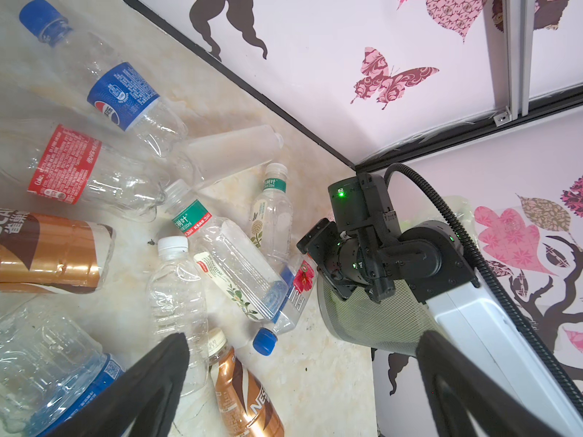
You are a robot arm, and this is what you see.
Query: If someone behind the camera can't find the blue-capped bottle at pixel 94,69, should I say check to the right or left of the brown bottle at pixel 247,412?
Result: left
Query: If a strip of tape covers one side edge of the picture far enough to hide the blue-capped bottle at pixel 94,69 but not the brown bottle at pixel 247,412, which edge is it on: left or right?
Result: left
